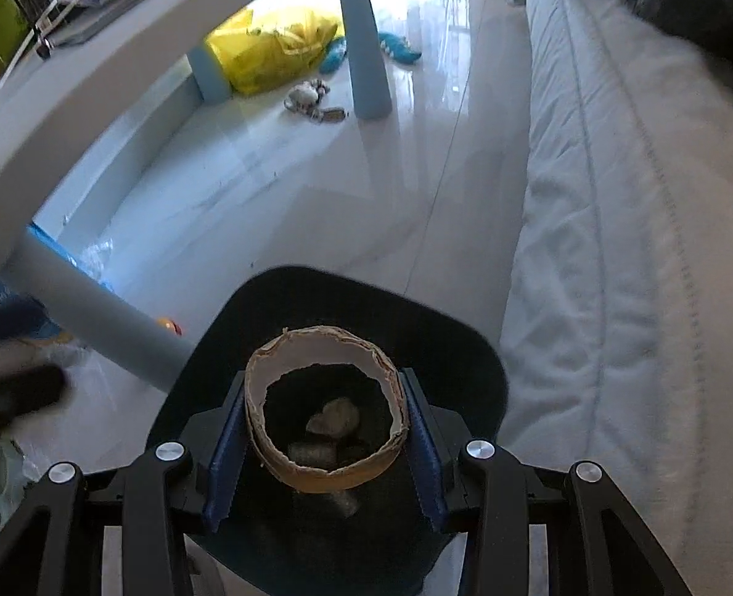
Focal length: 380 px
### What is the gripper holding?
A cardboard ring

### Work out how far the bin @ <462, 358> is from the camera's viewpoint. Measure in mm.
Maybe 259 mm.

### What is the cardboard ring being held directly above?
The cardboard ring is above an open dark bin.

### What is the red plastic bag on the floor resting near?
The plastic bag on the floor is yellow, not red, and it rests near a pale table leg.

### 350 mm: is the point at <129, 198> farther than that from the camera? Return a boolean.
True

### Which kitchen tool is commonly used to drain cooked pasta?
A colander

### Let me know the depth of the yellow bag @ <270, 43>. Measure in mm.
The yellow bag @ <270, 43> sits about 773 mm away.

